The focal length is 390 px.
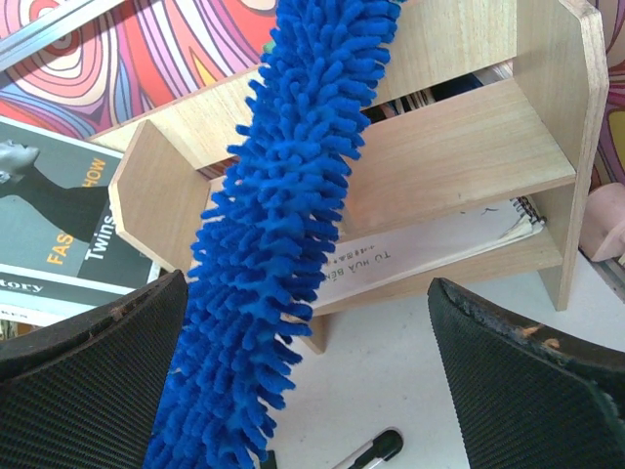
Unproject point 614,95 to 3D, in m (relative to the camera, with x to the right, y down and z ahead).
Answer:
(0.339, -0.160, 0.429)

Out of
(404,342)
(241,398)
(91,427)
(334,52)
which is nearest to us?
(91,427)

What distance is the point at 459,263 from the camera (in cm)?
42.8

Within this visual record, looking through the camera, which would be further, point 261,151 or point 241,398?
point 261,151

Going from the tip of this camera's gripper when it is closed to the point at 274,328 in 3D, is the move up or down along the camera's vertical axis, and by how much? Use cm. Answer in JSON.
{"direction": "down", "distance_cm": 3.4}

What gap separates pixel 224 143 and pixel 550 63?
1.045 feet

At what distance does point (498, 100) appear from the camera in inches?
14.87

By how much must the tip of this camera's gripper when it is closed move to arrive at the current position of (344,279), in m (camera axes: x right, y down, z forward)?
(0.041, 0.032, 0.316)

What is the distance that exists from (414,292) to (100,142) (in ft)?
1.294

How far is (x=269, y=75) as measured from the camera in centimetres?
25.9

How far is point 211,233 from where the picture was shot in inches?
9.57

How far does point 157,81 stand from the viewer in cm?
66.5

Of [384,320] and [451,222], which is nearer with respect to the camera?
[451,222]

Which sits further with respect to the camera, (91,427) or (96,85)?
(96,85)

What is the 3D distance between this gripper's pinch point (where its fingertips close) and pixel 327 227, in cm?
8.8

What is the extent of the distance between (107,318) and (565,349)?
10.5 cm

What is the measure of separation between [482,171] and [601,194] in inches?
9.87

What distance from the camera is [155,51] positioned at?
629 millimetres

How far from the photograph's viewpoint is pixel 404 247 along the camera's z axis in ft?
1.489

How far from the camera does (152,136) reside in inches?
16.25

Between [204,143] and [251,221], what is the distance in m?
0.244

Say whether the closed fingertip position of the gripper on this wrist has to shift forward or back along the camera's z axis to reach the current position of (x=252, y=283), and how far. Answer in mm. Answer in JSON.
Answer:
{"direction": "forward", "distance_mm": 72}

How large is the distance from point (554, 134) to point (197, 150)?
14.12 inches

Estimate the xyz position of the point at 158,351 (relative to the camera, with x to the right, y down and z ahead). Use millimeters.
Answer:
(-49, 36, 122)

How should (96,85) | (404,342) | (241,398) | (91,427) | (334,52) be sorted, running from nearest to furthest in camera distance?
1. (91,427)
2. (241,398)
3. (334,52)
4. (404,342)
5. (96,85)

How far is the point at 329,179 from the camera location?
232 millimetres

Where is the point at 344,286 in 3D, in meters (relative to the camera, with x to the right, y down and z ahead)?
(0.039, 0.057, 0.461)
